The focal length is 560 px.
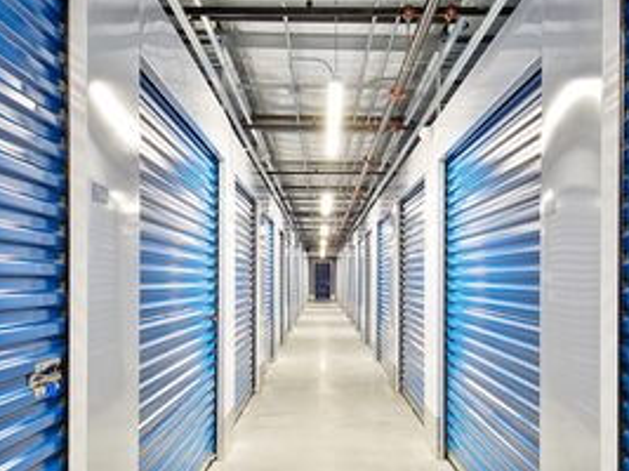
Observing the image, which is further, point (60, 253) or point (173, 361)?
point (173, 361)

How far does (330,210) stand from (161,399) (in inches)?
473

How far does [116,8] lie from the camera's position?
8.35ft

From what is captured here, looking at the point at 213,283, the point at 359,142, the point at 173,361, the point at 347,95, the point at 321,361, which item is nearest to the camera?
the point at 173,361

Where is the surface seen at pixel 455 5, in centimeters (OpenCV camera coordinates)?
(94, -151, 386)

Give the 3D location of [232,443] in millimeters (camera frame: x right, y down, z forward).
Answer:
(-854, 2165, 5550)

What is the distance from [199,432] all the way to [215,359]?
2.53 ft

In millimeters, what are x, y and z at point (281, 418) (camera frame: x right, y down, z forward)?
(-409, 2256, 6627)

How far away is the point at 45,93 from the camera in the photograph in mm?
2095

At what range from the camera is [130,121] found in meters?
2.69

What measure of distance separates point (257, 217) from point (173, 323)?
4.30m

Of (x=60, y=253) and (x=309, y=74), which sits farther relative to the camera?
(x=309, y=74)

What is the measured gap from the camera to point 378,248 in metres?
11.0

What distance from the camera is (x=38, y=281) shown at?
2.00 metres

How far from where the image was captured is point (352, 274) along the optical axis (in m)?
17.8

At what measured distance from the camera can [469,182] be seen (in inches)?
181

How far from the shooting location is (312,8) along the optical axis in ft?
13.0

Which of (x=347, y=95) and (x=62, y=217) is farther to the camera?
(x=347, y=95)

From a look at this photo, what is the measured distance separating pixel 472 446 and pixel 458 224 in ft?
6.17

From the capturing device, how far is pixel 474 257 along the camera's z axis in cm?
444

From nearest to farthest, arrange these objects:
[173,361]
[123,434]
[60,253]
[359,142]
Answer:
1. [60,253]
2. [123,434]
3. [173,361]
4. [359,142]

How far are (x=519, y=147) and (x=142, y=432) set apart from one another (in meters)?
2.78

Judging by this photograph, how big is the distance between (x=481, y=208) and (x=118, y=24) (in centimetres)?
282
